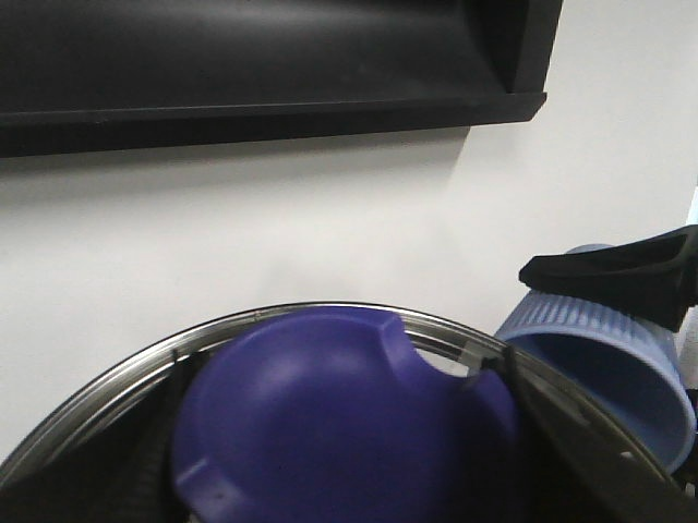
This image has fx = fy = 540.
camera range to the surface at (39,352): 36.2 centimeters
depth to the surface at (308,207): 43.1 centimeters
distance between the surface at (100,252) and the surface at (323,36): 20.4 centimeters
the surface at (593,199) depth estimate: 61.7 centimeters
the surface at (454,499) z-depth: 9.1 centimeters
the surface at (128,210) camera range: 36.0 centimeters
